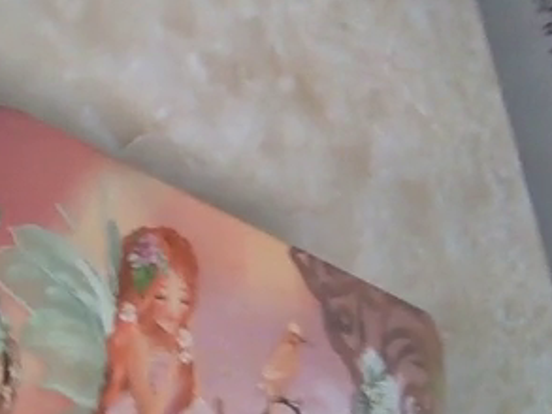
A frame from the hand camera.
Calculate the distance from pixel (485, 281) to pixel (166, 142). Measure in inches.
13.4 inches
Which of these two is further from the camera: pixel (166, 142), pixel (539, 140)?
pixel (539, 140)
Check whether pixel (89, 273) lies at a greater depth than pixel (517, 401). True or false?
false
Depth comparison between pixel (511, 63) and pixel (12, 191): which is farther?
pixel (511, 63)
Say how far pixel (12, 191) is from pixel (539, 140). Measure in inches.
27.4 inches
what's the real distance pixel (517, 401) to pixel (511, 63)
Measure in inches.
14.6 inches
